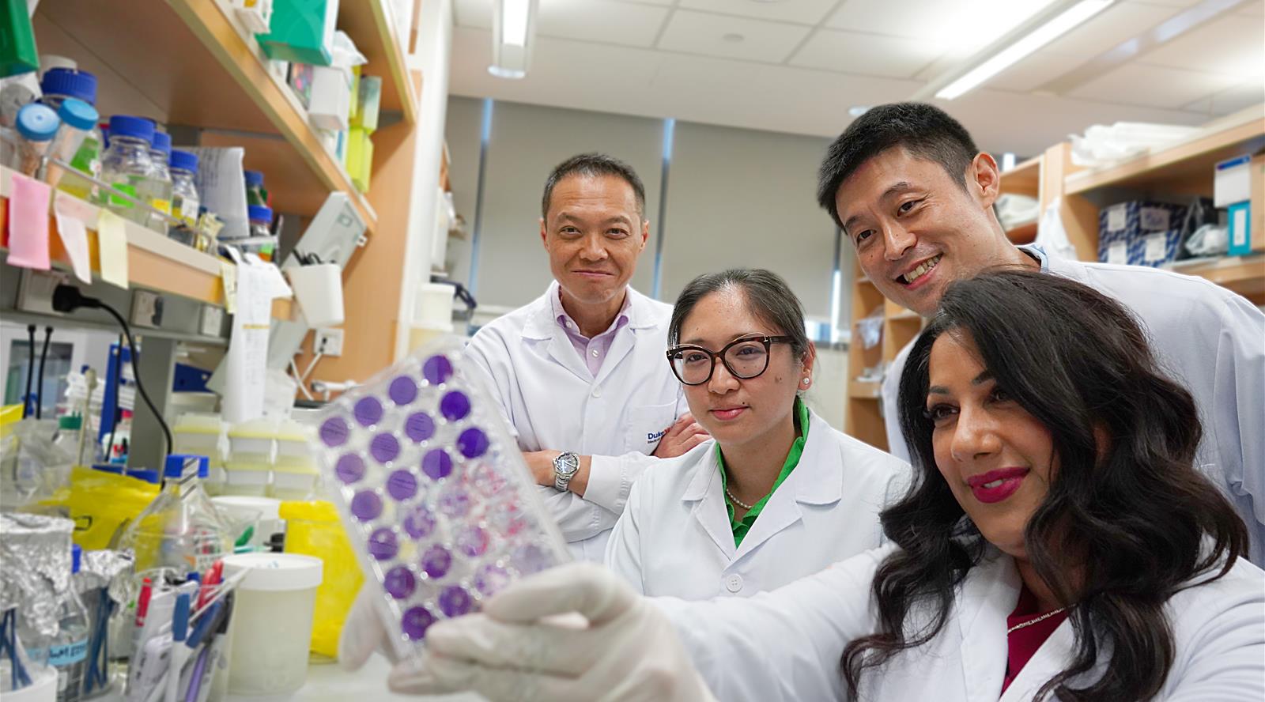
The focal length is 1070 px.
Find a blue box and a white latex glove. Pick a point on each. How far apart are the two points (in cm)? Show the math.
Blue box: at (1140, 233), depth ≈ 230.4 cm
White latex glove: at (364, 632), depth ≈ 62.4 cm
Gap across the image ≈ 132.1 cm
Depth gap = 230.4 − 62.4 = 168.0 cm
Distance = √(gap across the image² + depth gap²) = √(132.1² + 168.0²) = 213.7 cm
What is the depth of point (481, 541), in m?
0.62
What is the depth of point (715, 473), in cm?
110.9
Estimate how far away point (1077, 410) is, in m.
0.75
